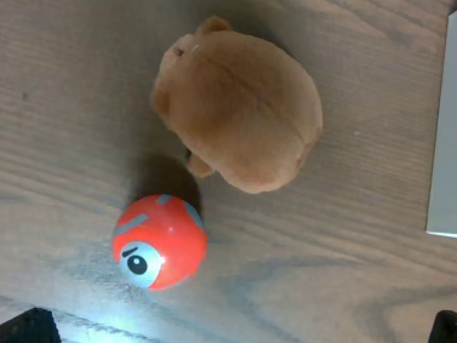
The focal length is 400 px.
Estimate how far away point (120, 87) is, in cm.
28.1
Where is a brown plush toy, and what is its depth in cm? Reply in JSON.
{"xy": [235, 96], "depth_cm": 21.5}
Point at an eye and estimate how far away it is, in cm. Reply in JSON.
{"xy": [141, 263], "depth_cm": 22.4}
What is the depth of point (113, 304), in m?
0.272
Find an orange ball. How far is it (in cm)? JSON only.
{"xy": [159, 238], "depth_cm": 22.3}
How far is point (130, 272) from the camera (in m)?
0.229
